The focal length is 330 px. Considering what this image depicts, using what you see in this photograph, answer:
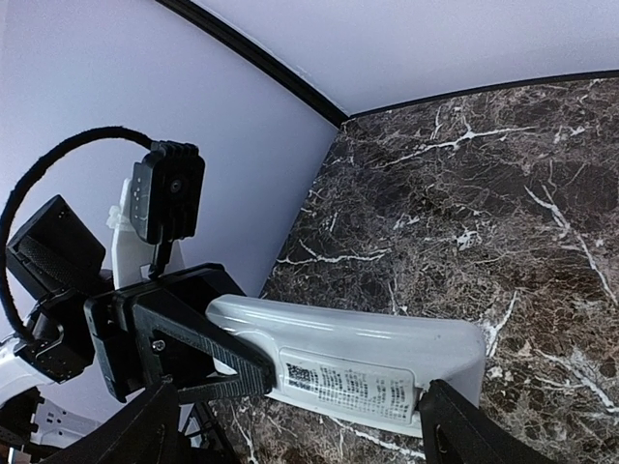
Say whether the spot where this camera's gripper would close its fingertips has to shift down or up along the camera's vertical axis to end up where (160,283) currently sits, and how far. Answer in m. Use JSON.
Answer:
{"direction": "up", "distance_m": 0.023}

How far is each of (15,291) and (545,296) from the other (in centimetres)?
80.7

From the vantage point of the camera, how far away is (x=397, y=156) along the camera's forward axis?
0.53 m

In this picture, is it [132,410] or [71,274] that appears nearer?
[132,410]

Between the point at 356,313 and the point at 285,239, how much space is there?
62.7 centimetres

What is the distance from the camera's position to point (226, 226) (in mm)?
679

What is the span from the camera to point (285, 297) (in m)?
0.60

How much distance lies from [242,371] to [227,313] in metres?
0.03

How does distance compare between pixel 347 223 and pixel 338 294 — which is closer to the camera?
pixel 338 294

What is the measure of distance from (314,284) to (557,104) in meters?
0.46

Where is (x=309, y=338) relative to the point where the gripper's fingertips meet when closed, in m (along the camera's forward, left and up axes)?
(0.031, -0.003, 0.011)

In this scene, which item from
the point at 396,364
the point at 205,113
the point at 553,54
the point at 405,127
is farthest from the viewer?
the point at 205,113

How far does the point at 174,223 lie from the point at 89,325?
7.7cm

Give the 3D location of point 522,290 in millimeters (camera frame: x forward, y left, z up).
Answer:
(276, -221, -57)

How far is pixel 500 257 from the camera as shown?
12.24 inches

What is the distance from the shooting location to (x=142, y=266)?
0.19 m

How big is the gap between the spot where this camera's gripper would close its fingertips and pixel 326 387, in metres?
0.03

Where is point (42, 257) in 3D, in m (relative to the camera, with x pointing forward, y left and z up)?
(0.179, 0.177, -0.017)

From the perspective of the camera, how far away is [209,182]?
65.0cm

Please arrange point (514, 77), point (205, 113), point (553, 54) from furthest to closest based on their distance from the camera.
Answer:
point (205, 113), point (514, 77), point (553, 54)

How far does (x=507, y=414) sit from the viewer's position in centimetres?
23.1

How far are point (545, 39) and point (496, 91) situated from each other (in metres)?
0.12

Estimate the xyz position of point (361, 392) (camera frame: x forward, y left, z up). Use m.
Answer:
(0.110, -0.022, -0.059)

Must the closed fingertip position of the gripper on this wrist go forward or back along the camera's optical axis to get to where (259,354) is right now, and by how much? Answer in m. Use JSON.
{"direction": "forward", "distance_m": 0.044}

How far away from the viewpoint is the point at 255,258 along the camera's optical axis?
71.8 centimetres

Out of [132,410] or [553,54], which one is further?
[553,54]

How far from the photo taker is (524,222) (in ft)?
0.99
